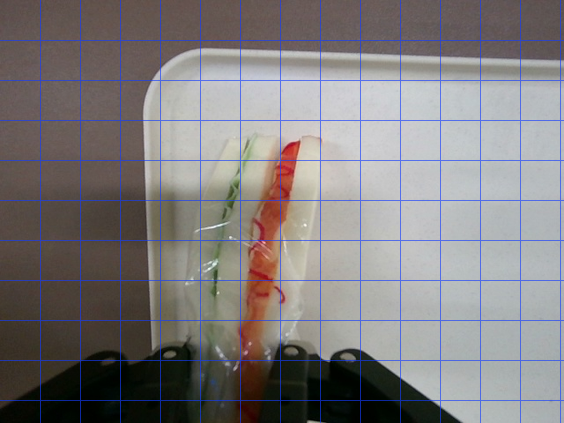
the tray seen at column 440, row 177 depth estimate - 188 mm.
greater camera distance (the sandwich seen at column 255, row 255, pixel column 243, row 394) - The sandwich seen at column 255, row 255.
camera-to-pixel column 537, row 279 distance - 195 mm.
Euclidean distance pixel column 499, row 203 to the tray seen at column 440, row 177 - 37 mm.
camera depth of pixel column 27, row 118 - 196 mm.
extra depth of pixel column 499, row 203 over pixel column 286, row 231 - 29 mm.
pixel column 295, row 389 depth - 92 mm.
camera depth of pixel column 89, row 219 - 205 mm.
